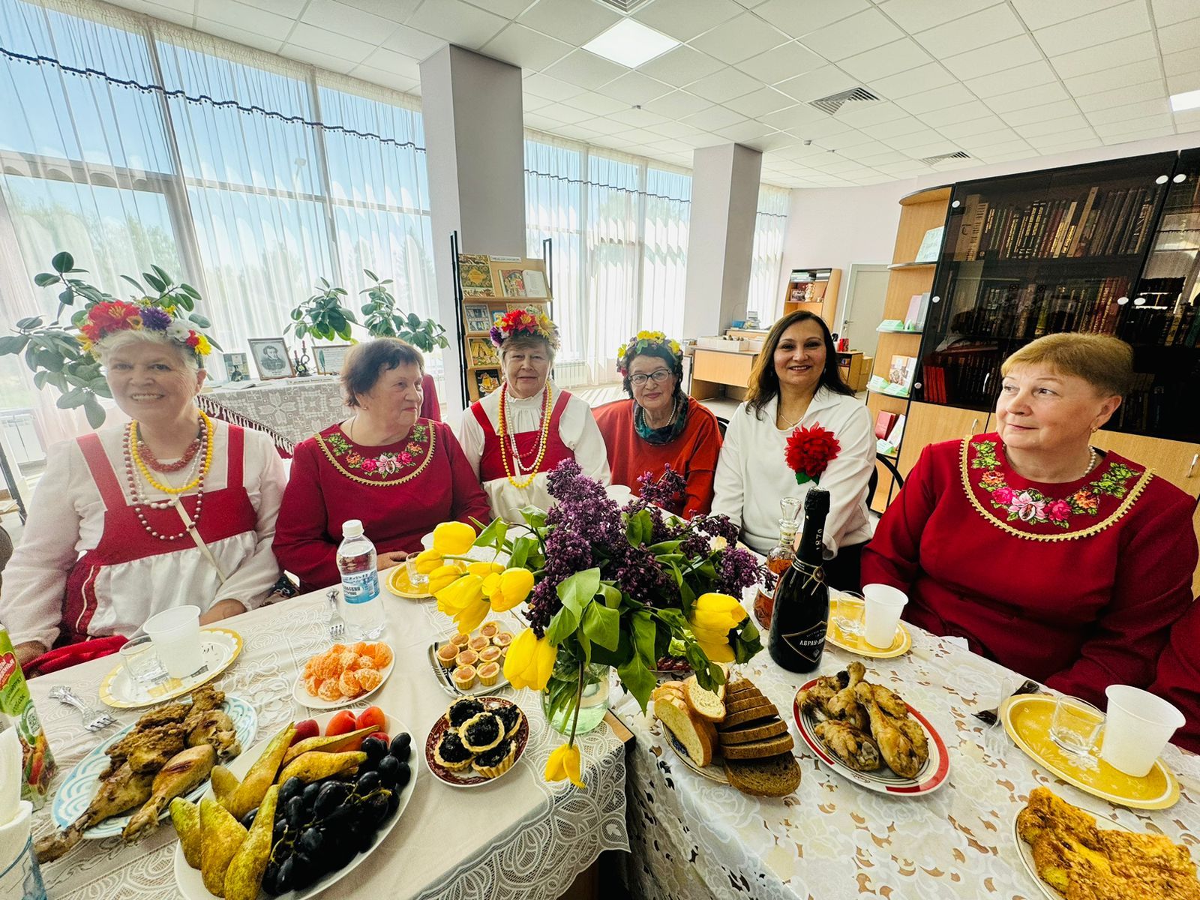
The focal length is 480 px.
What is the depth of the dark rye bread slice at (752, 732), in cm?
69.1
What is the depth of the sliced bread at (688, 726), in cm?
70.1
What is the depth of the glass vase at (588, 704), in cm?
66.4
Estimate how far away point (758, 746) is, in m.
0.674
